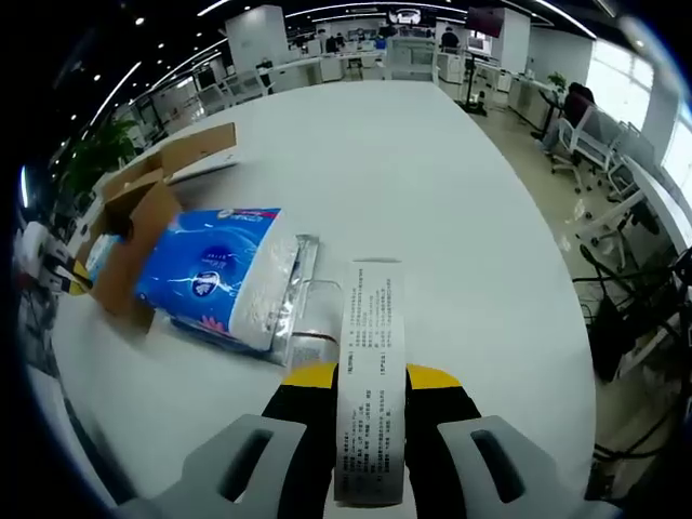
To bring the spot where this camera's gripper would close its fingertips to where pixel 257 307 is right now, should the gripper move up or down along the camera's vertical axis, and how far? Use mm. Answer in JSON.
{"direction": "up", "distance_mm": 26}

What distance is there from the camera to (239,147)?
0.38 metres

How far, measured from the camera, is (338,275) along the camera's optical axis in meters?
0.19

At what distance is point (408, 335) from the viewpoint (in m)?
0.16

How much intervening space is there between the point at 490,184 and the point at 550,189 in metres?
2.20

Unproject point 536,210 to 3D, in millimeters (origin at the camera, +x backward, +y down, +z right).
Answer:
(-223, -68, 223)

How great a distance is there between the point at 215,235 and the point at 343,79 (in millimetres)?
4901

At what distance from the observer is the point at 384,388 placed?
80mm

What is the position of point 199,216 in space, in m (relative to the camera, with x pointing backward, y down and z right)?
(-0.158, -0.041, -0.141)

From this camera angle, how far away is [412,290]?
0.18m

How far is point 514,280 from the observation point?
0.572 ft

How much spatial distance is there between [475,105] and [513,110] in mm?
1057

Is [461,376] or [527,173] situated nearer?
[461,376]

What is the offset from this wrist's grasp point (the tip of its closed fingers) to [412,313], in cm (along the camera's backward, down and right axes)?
(-4.0, -1.8, 2.7)

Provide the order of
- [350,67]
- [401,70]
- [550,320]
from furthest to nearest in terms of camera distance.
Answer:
[350,67] > [401,70] > [550,320]

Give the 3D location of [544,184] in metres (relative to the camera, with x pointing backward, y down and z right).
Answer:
(-1.601, -0.776, 1.778)

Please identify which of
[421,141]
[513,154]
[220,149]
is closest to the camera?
[220,149]

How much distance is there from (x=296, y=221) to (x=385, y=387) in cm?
19.5

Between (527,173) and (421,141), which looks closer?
(421,141)

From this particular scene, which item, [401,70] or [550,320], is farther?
[401,70]

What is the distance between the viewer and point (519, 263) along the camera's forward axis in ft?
0.60

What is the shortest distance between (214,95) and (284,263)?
340.9 centimetres

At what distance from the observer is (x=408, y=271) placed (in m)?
0.19

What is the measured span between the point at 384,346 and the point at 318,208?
0.615 ft

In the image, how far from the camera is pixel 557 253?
186 mm

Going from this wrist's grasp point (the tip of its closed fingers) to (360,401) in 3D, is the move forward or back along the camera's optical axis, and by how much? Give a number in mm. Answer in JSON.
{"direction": "back", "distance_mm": 51}

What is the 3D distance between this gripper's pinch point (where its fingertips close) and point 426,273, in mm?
87
